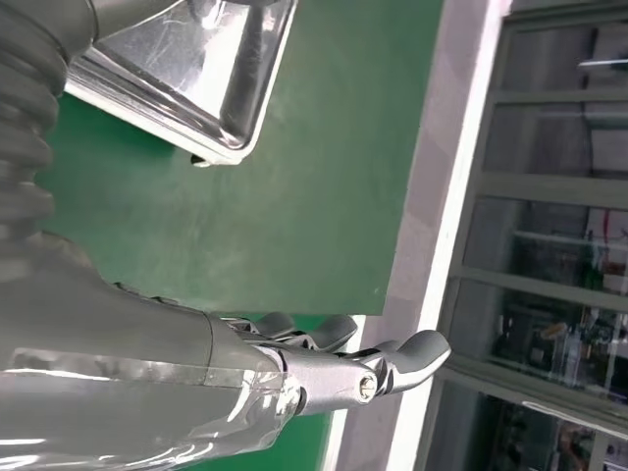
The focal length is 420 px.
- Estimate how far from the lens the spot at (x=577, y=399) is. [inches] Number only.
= 87.3
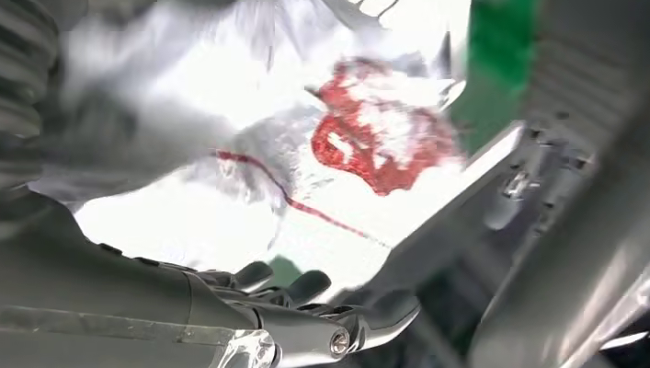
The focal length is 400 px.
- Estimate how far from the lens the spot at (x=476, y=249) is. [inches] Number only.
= 107.2
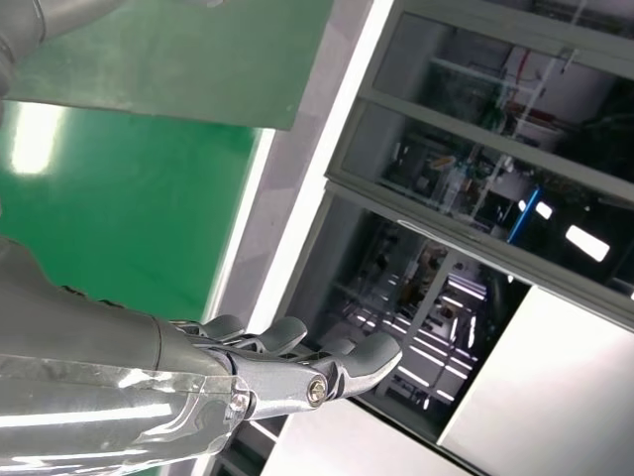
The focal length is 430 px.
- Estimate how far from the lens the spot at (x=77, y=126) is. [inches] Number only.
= 17.8
